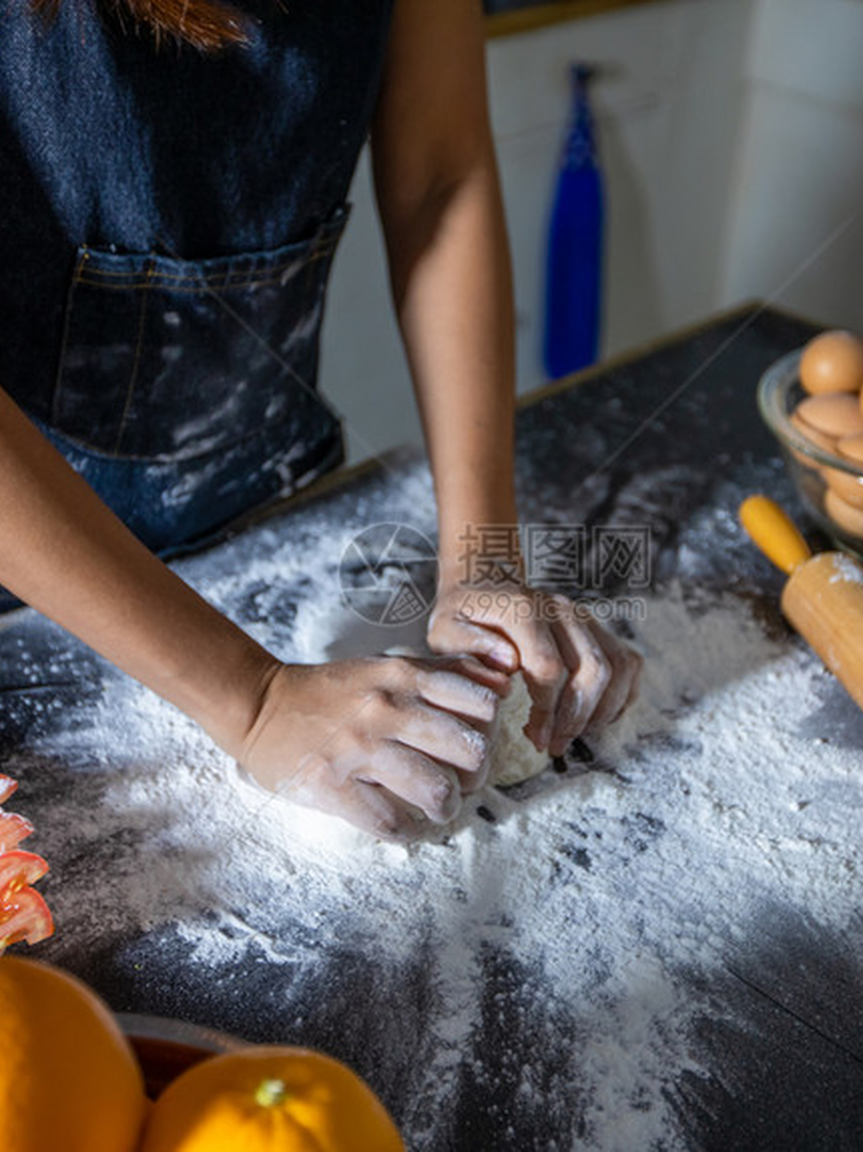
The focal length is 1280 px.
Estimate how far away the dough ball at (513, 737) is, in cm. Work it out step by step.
Edges: (519, 674), (508, 787)
Physical size: about 7.6 cm
Size in pixels = sqrt((519 - 508)^2 + (787 - 674)^2) = 114 px
Depth = focal length * physical size / size in pixels = 1280 * 7.6 / 114 = 85.3 cm
